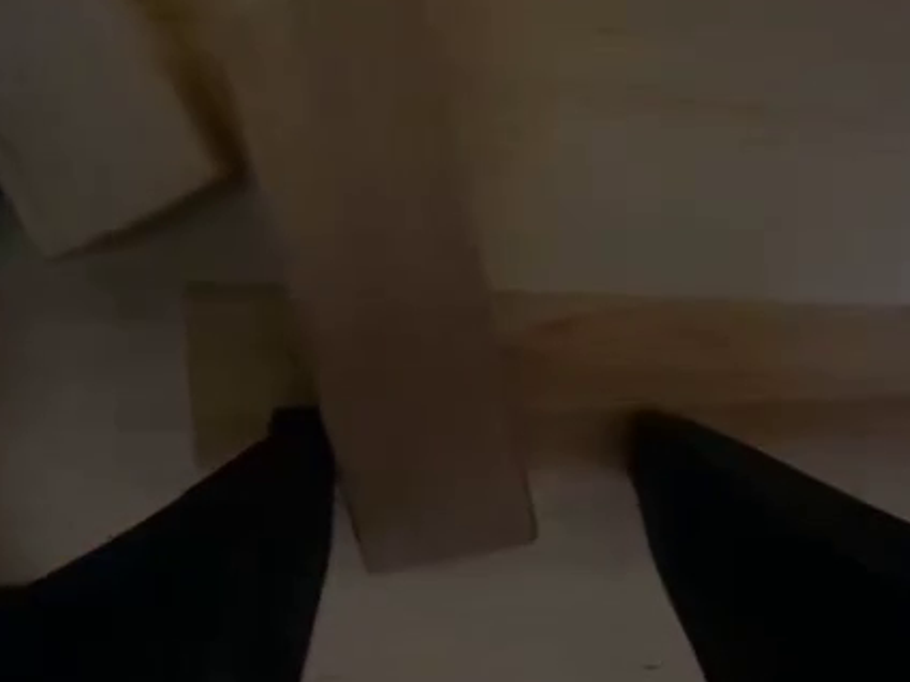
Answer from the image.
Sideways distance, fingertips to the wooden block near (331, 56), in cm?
2.1 cm to the left.

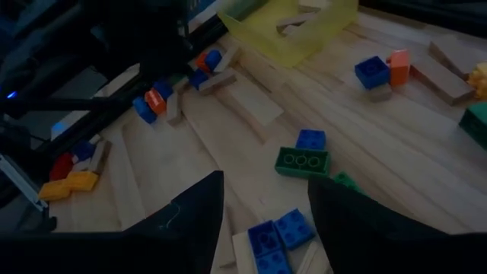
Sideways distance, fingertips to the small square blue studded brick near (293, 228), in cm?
4.1 cm to the right.

